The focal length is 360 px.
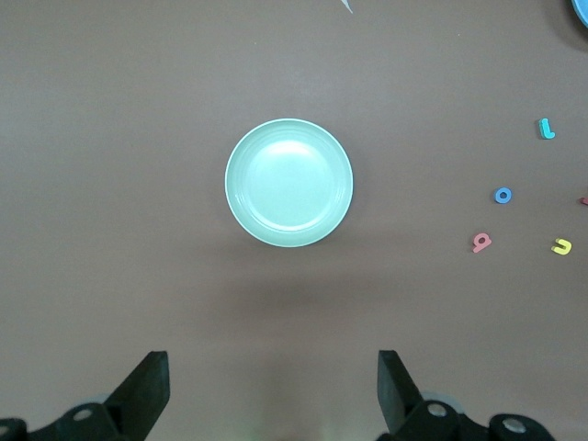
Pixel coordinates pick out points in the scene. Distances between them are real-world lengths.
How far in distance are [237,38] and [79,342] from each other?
0.58m

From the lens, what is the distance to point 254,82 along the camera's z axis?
1.785 feet

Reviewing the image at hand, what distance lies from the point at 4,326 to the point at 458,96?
0.86 meters

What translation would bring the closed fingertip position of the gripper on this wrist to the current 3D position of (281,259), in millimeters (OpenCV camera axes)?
(-15, -4, 429)

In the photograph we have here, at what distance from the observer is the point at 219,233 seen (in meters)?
0.59

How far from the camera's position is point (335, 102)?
0.55 m

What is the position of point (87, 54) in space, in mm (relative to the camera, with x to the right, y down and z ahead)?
(-322, -261, 543)

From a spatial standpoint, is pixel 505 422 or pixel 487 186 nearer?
pixel 505 422

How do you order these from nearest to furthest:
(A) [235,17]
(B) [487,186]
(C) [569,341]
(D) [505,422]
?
(D) [505,422] < (A) [235,17] < (B) [487,186] < (C) [569,341]

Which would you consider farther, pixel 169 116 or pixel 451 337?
pixel 451 337

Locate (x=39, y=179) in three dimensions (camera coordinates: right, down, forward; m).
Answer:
(-0.422, -0.074, 0.580)

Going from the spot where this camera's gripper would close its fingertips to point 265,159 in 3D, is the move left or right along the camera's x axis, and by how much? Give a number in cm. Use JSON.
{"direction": "left", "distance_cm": 4.0}

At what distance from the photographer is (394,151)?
0.56m

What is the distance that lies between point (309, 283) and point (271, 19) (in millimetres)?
415

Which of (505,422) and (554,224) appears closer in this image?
(505,422)

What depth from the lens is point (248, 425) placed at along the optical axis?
25.69 inches

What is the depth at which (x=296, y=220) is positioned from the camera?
1.877 feet

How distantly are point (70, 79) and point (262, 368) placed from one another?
1.869ft

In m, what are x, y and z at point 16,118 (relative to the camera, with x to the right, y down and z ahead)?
(-0.448, -0.168, 0.563)

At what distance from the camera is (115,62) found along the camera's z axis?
54.4cm

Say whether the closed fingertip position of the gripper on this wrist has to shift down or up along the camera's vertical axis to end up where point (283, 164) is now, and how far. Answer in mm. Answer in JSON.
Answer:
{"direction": "up", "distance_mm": 156}

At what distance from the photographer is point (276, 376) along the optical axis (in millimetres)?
632

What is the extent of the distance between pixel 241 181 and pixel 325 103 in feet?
0.58

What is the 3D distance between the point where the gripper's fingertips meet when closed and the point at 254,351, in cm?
49.2

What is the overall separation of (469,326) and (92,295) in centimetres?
65.4

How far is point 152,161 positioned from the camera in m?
0.57

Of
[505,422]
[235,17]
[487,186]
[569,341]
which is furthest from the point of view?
[569,341]
